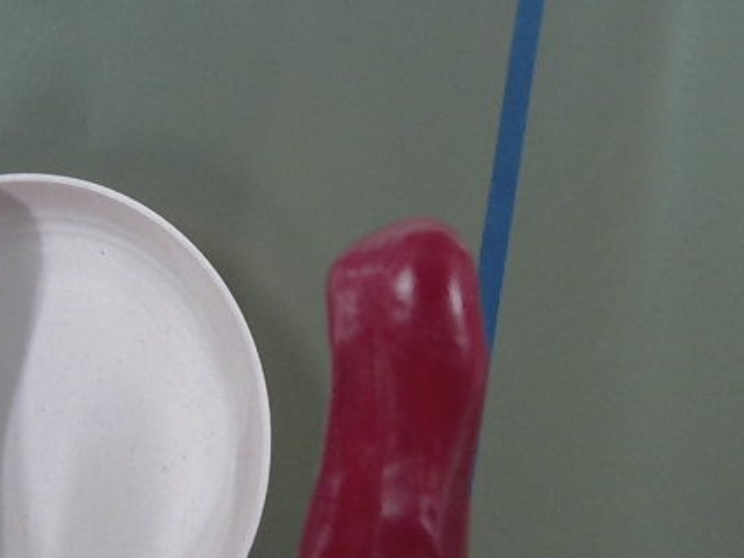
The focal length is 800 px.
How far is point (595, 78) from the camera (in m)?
0.315
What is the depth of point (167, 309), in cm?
32.4
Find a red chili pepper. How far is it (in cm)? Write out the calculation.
Pixel: (394, 434)
Opposite edges: (324, 446), (474, 460)
Size in pixels = sqrt((474 - 324)^2 + (460 - 446)^2) = 151 px
True size ≈ 2.8 cm
Distance = focal length * true size / size in pixels = 800 * 2.8 / 151 = 14.8 cm
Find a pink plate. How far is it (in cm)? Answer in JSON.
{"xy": [87, 418], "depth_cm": 32.7}
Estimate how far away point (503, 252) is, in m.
0.315
